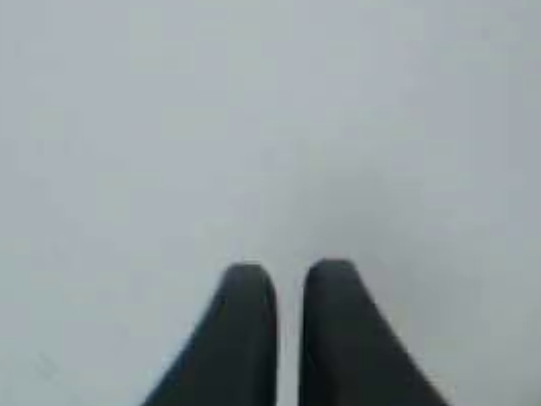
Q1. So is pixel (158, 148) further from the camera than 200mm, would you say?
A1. yes

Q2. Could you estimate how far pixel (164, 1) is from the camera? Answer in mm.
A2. 562mm

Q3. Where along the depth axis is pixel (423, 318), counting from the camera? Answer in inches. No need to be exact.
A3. 23in

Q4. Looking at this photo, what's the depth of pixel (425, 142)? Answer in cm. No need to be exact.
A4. 57cm

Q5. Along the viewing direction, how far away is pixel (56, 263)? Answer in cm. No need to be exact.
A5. 58cm

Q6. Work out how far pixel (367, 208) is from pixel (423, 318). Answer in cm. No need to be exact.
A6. 7cm

